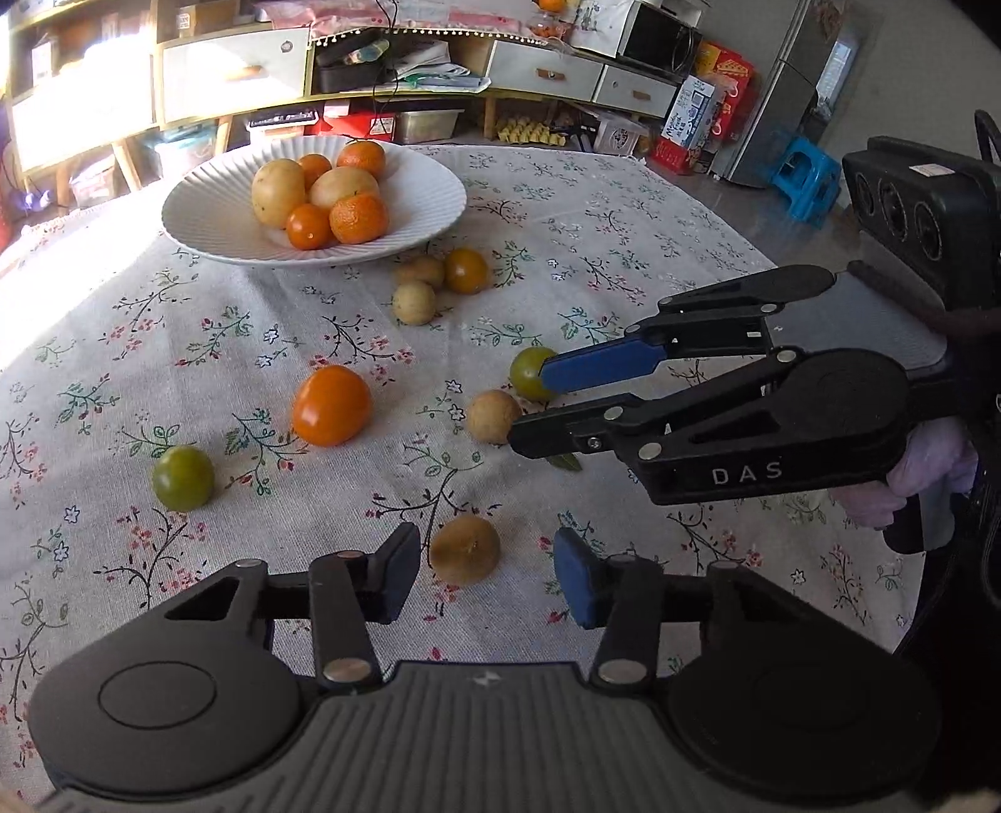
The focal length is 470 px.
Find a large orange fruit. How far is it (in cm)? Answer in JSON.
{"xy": [332, 405], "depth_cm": 18.2}
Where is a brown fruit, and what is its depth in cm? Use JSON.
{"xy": [463, 548], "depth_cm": 16.1}
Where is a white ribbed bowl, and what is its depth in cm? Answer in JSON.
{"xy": [207, 233], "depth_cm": 22.9}
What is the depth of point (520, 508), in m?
0.20
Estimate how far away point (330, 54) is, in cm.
80.3
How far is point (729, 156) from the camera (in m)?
1.68
